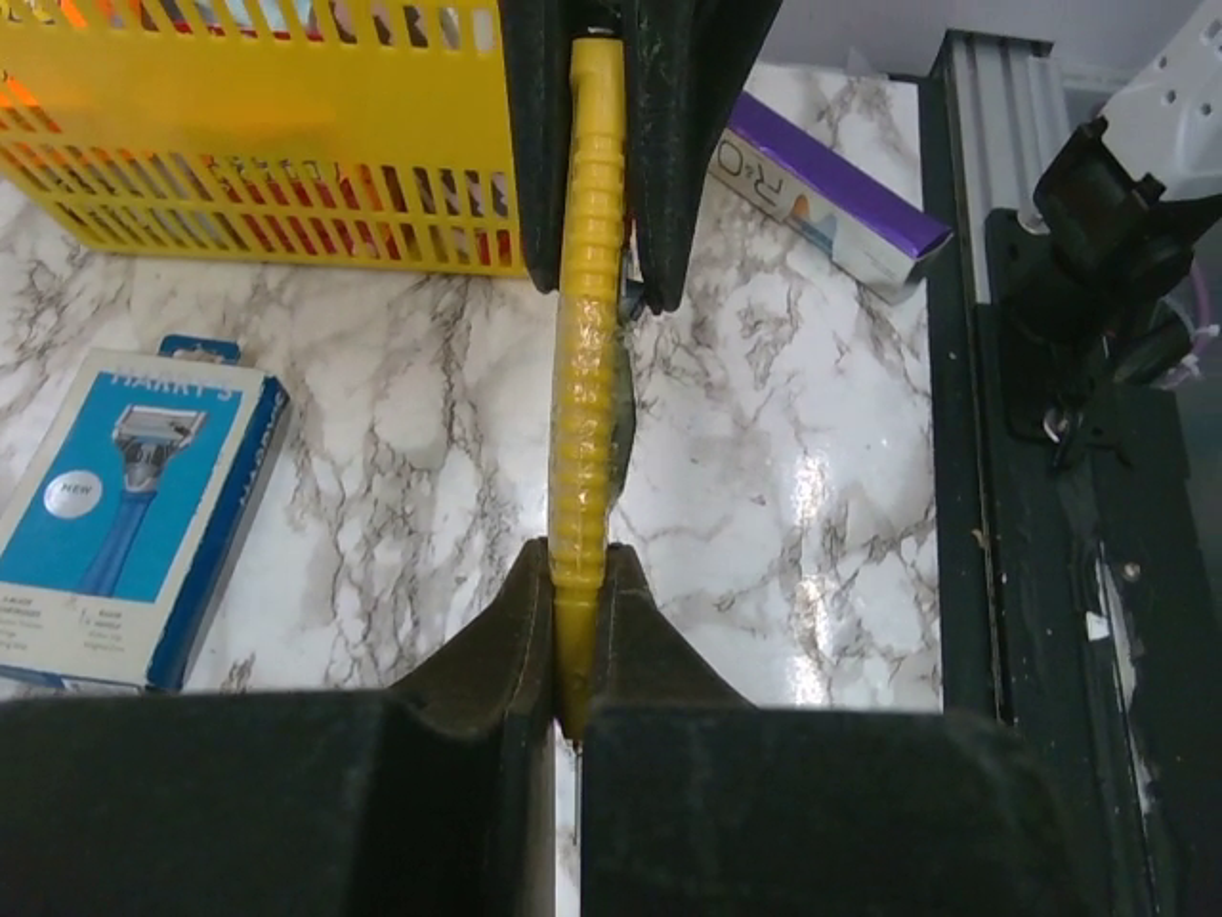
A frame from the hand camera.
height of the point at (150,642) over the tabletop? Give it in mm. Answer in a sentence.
Its height is 32 millimetres.
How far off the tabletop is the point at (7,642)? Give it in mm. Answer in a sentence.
It's 33 millimetres up.
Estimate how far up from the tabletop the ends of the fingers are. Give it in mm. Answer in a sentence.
The tips are 272 millimetres up.
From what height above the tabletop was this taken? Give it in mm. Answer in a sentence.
The camera is at 414 millimetres.
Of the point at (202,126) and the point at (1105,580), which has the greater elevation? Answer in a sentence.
The point at (202,126) is higher.
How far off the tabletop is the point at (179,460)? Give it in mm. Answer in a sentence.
Its height is 27 millimetres.
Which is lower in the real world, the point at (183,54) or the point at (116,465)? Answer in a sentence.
The point at (116,465) is lower.
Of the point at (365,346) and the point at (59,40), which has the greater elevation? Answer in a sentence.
The point at (59,40) is higher.
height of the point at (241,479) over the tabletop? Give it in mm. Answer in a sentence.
Its height is 22 millimetres.
